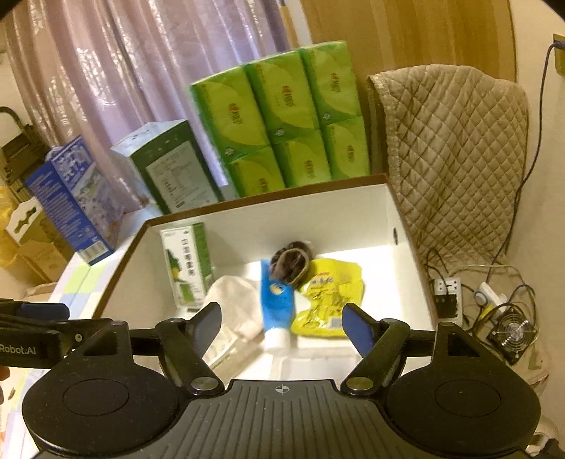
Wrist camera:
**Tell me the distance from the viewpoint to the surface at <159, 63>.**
40.7 in

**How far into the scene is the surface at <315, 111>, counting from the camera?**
14.5 in

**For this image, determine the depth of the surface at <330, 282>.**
12.5 in

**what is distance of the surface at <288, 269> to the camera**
12.9 in

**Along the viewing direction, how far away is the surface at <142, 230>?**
13.9 in

